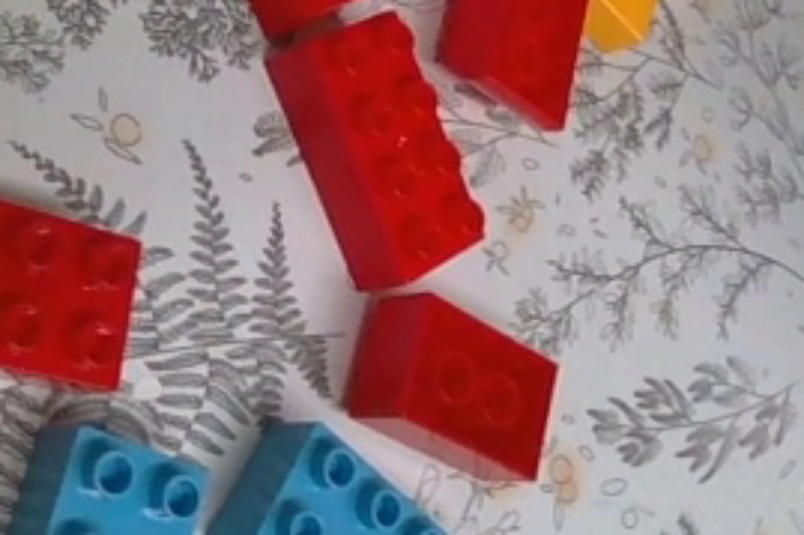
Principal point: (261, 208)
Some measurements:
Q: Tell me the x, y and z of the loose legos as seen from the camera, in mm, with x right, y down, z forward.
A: 28, -15, 283
